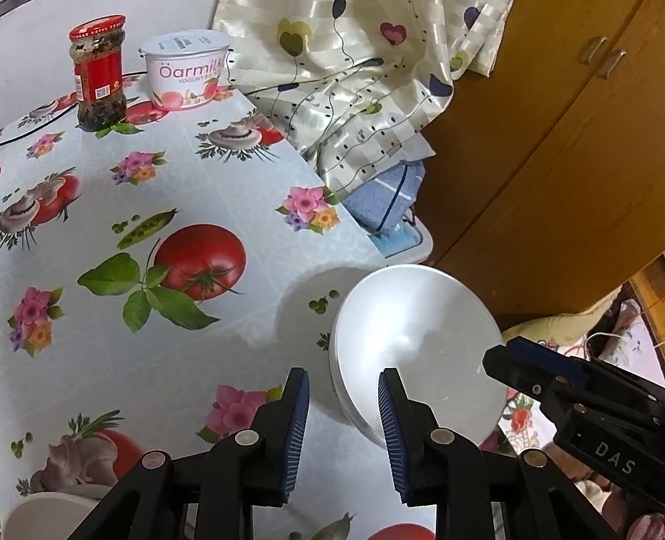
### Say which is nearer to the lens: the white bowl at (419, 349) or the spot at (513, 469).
The spot at (513, 469) is closer.

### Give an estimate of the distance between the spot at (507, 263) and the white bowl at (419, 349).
Around 757 mm.

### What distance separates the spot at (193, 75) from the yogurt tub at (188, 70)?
It's about 11 mm.

